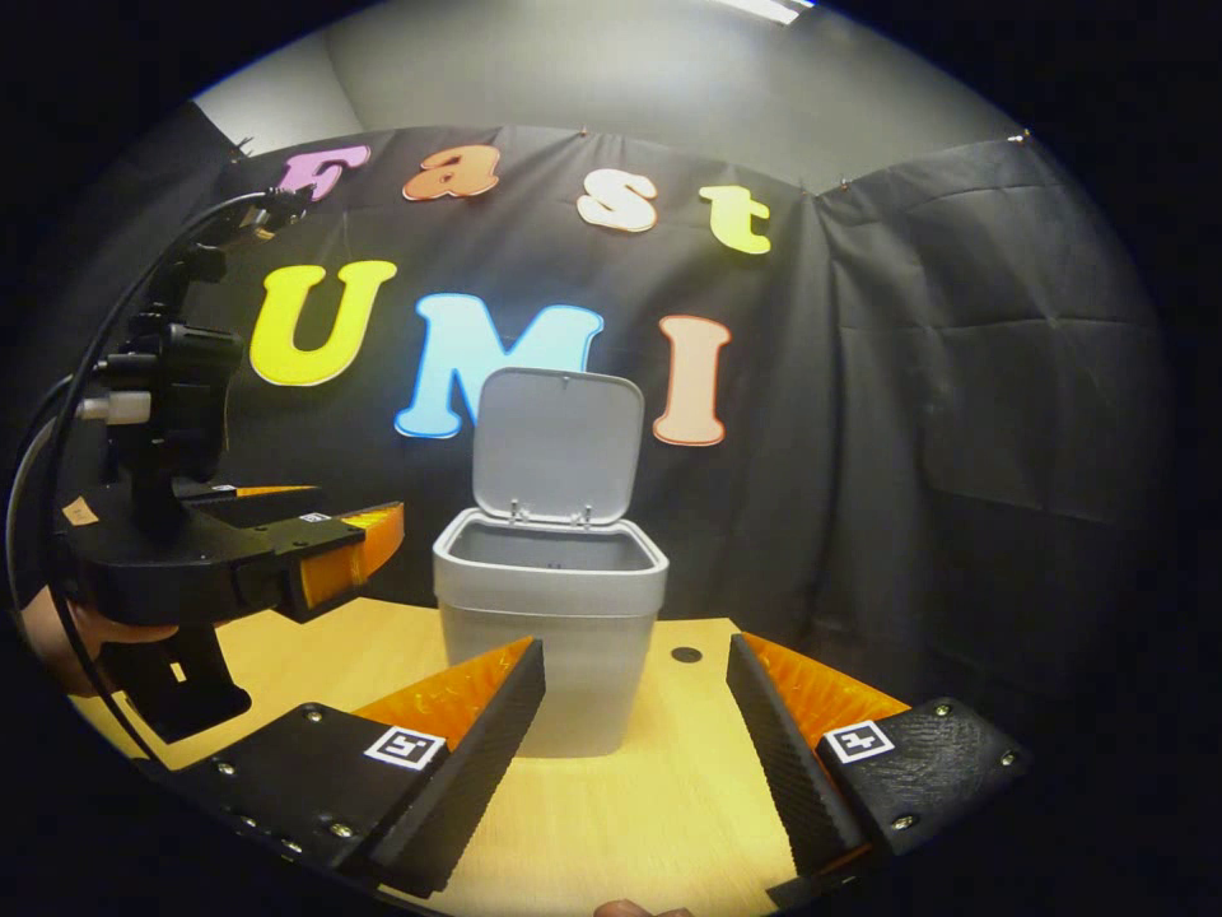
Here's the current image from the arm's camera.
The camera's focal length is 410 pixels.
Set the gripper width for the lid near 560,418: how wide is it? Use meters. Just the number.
0.195

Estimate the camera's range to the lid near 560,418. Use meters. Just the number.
0.451

